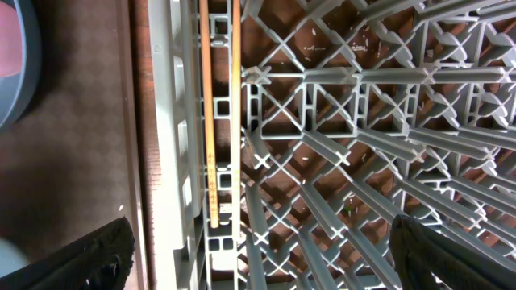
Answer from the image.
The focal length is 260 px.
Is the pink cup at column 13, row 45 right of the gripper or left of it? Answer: Left.
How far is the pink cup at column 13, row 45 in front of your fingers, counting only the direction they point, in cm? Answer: Roughly 14.6 cm.
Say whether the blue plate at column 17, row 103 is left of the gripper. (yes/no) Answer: Yes.
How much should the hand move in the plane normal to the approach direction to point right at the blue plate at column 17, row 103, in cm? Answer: Left by 16.6 cm and up by 2.2 cm.
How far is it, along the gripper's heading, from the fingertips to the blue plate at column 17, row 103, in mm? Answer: Roughly 102 mm.
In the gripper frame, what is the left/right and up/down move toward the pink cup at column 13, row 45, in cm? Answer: Left by 19.3 cm and up by 5.7 cm.
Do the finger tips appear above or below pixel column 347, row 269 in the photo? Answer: Above.
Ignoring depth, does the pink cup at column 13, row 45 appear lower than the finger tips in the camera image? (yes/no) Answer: No.
